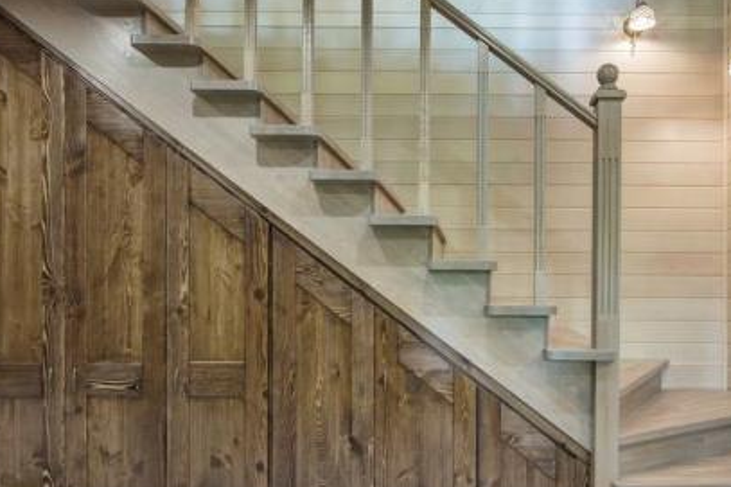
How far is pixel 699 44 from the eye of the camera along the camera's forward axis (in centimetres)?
331

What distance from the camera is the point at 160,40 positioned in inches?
108

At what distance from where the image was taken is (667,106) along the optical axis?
3308 mm

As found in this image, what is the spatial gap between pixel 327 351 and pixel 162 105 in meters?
1.29

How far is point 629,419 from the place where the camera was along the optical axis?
2542 millimetres

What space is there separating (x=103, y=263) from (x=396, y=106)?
176cm

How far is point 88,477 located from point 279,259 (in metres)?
1.28

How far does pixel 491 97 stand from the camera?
3436 mm

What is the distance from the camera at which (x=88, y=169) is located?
9.28 ft

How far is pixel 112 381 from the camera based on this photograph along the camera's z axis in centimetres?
274

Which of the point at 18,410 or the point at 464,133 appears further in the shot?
the point at 464,133

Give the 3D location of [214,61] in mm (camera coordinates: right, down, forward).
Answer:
(-646, -799, 2832)

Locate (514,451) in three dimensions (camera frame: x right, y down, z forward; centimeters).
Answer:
(65, 92, 242)

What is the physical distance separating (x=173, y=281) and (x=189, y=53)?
100 cm

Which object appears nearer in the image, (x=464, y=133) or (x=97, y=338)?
(x=97, y=338)

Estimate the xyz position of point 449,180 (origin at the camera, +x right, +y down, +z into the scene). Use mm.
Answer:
(512, -364, 3439)

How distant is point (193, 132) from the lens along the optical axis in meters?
2.75

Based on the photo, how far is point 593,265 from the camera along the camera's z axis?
7.77 feet

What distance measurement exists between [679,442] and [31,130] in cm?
321

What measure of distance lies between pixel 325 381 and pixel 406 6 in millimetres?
2281
